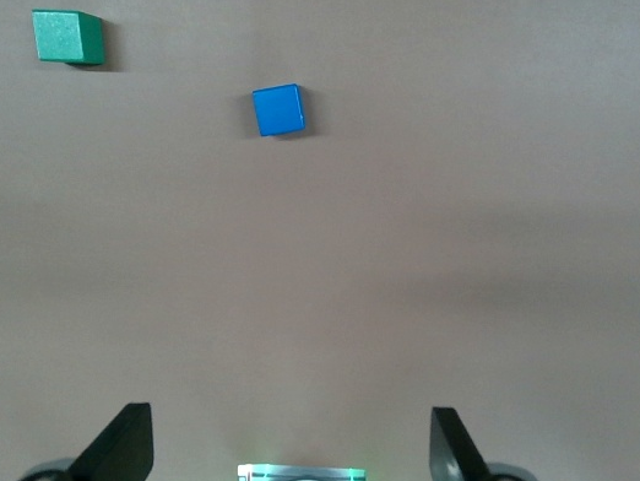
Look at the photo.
The camera is separated from the blue block at pixel (277, 104) by 51.6 centimetres.
The width of the blue block at pixel (277, 104) is 5.0 centimetres.
